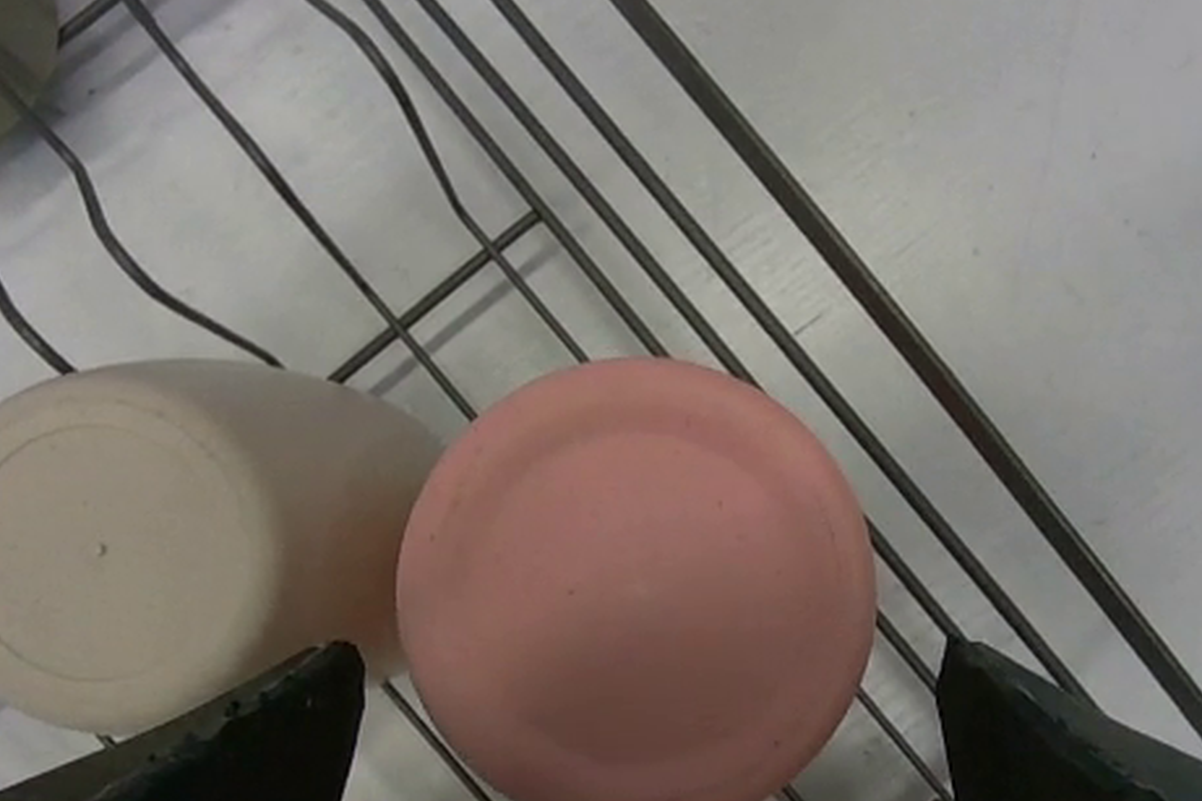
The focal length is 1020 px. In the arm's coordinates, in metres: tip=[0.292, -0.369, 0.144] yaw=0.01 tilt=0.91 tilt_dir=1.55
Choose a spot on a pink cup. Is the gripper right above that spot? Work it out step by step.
Pink cup: pixel (637, 596)
Where the gripper would land: (640, 718)
Error right in the picture: about -0.001 m
Error up in the picture: about 0.017 m
Picture right, in the arm's axes = (cos(yaw), sin(yaw)) = (cos(0.01), sin(0.01)) = (1.000, 0.010)
Picture up, in the arm's axes = (-sin(yaw), cos(yaw)) = (-0.010, 1.000)
Move = error right * picture right + error up * picture up = -0.001 * (1.000, 0.010) + 0.017 * (-0.010, 1.000) = (-0.001, 0.017) m
Goal = tip + move = (0.292, -0.369) + (-0.001, 0.017) = (0.291, -0.352) m
Distance to move = sqrt((-0.001)^2 + 0.017^2) = 0.017 m
Lined up (within 0.02 m)? 0.017 < 0.02, so yes
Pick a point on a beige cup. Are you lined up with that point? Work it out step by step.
Beige cup: pixel (155, 528)
Where the gripper would land: (640, 718)
Error right in the picture: about -0.071 m
Error up in the picture: about 0.028 m
Picture right, in the arm's axes = (cos(yaw), sin(yaw)) = (cos(0.01), sin(0.01)) = (1.000, 0.010)
Picture up, in the arm's axes = (-sin(yaw), cos(yaw)) = (-0.010, 1.000)
Move = error right * picture right + error up * picture up = -0.071 * (1.000, 0.010) + 0.028 * (-0.010, 1.000) = (-0.071, 0.027) m
Goal = tip + move = (0.292, -0.369) + (-0.071, 0.027) = (0.221, -0.342) m
Distance to move = sqrt((-0.071)^2 + 0.027^2) = 0.076 m
Lined up (within 0.02 m)? 0.076 >= 0.02, so no
